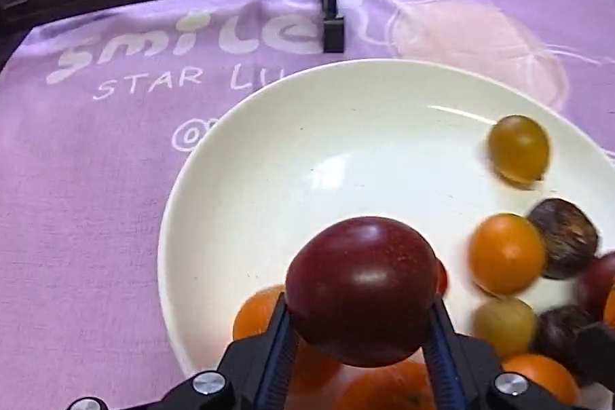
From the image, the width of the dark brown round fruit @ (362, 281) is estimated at four centimetres.
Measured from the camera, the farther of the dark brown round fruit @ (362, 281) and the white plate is the white plate.
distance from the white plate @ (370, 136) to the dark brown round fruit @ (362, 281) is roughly sixteen centimetres
